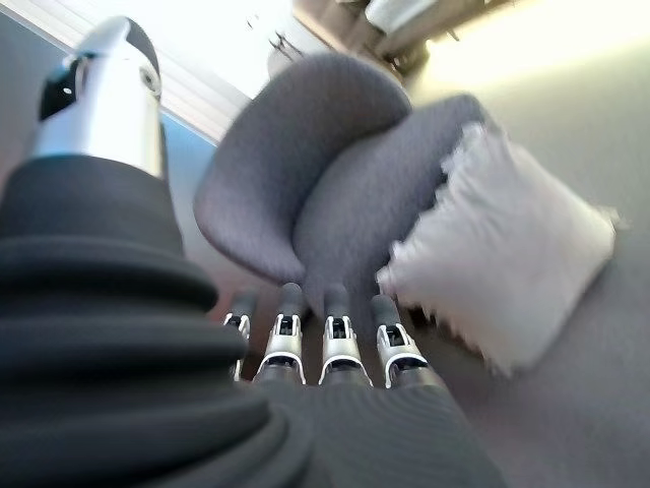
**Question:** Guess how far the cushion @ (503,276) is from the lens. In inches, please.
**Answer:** 22 inches from the camera.

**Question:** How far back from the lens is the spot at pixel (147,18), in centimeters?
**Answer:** 178 centimeters or so.

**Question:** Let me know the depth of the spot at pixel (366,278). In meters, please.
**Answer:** 0.65 meters.

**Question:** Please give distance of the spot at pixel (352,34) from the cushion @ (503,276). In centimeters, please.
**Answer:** I get 205 centimeters.

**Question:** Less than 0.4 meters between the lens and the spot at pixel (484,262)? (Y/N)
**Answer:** N

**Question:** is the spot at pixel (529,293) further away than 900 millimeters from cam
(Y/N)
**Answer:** N

